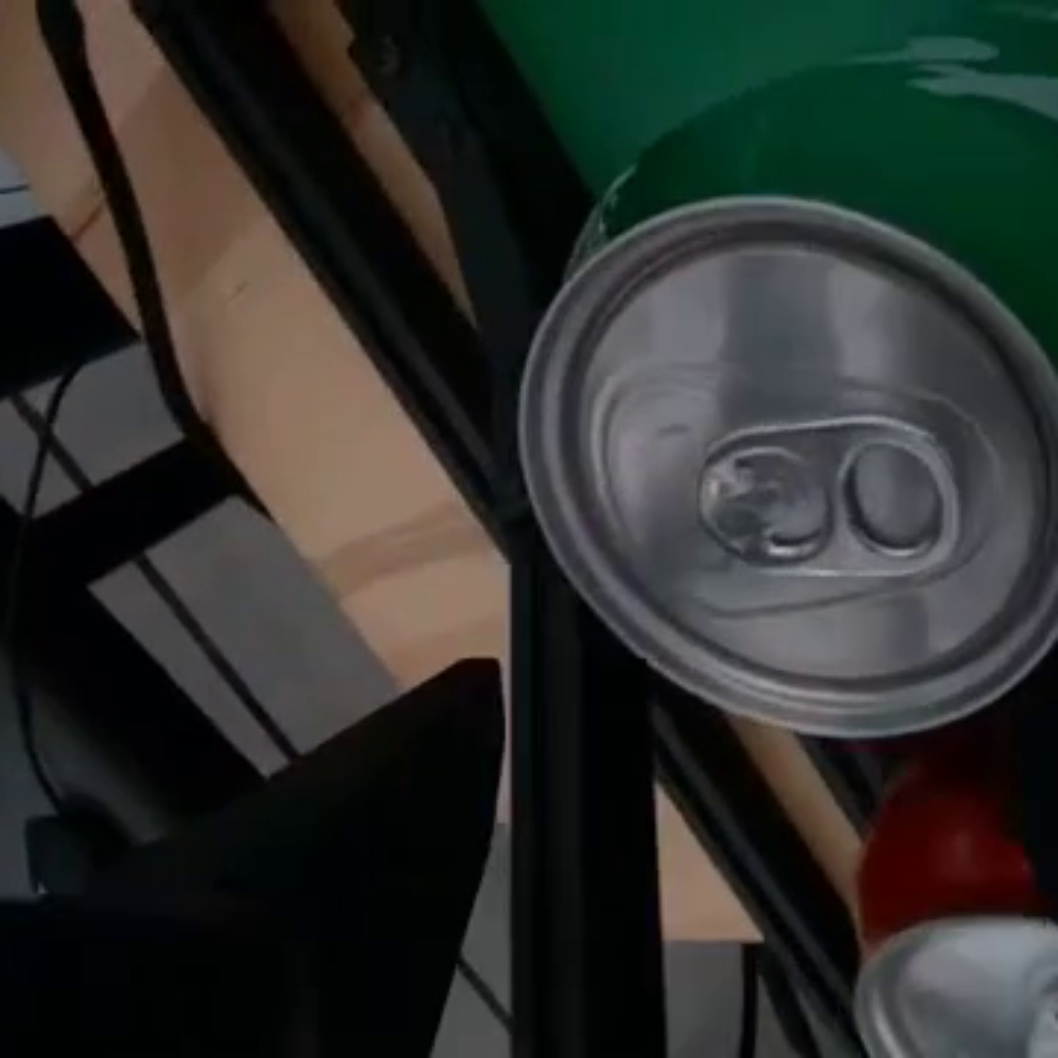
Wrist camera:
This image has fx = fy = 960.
How wide must the gripper open to fit around the can @ (806, 465)? (Unit: mm) A rough figure will do.
=> Somewhere near 53 mm.
